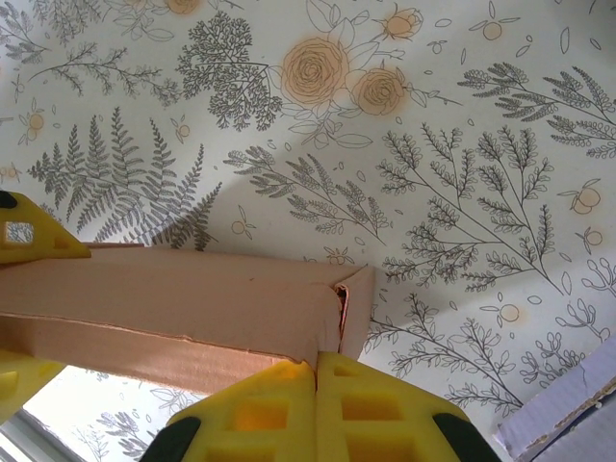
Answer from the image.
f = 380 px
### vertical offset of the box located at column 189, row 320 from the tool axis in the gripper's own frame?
Up: 0.4in.

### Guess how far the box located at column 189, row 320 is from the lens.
Approximately 3.8in.

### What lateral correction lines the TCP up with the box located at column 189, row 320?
Left: 1.3in.

